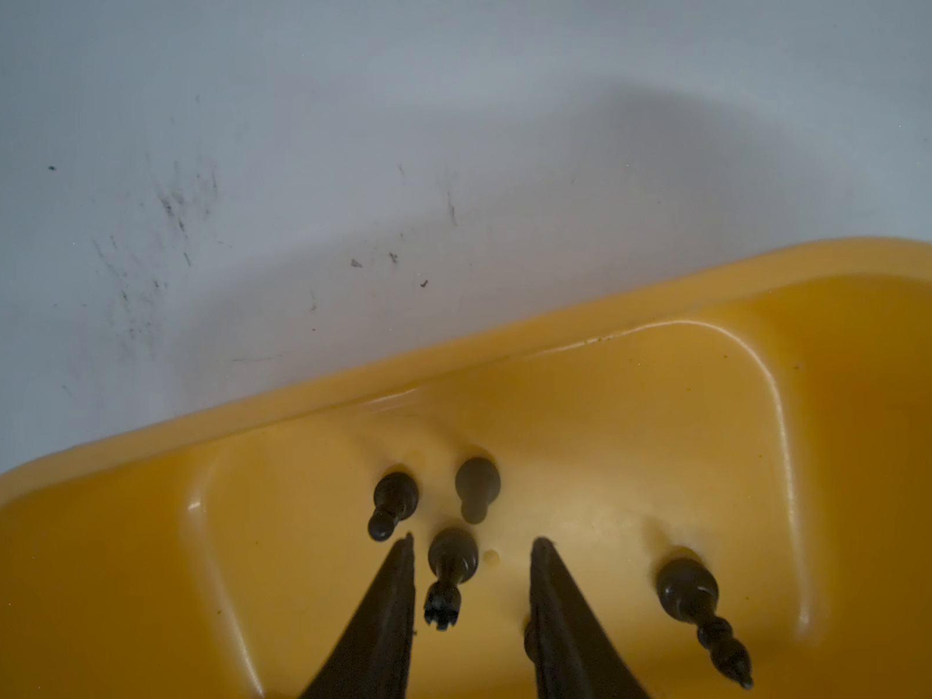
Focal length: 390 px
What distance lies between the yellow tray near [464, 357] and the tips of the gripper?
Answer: 54 millimeters
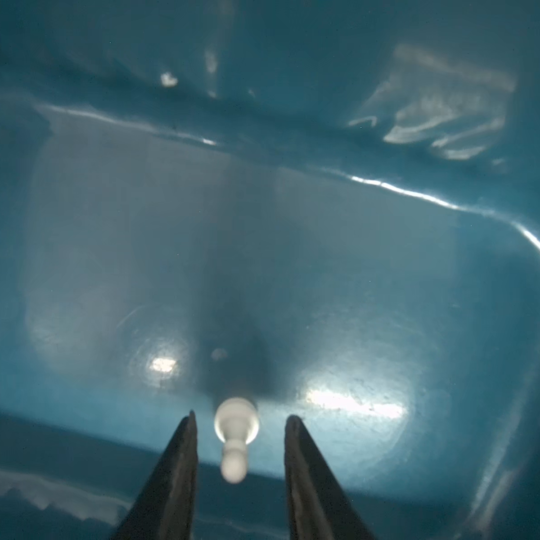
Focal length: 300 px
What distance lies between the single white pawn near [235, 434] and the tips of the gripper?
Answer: 9 millimeters
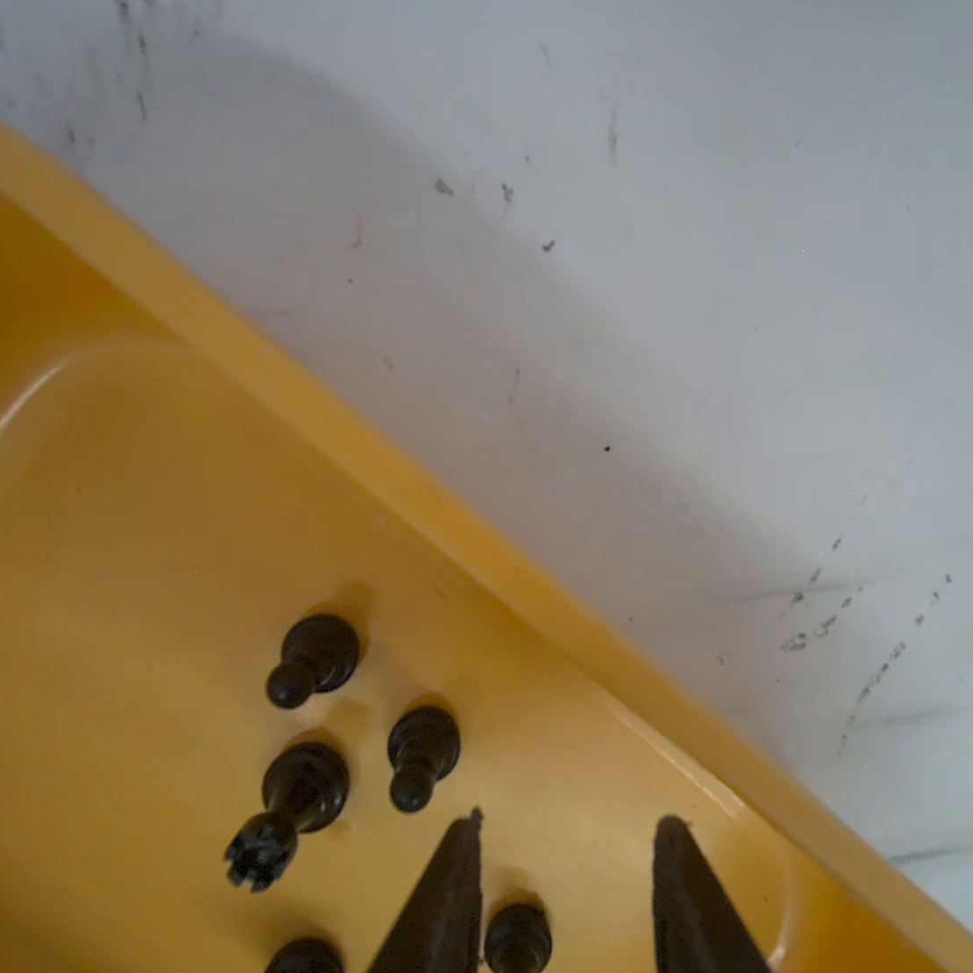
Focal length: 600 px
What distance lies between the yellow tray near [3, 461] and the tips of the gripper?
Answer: 131 millimeters
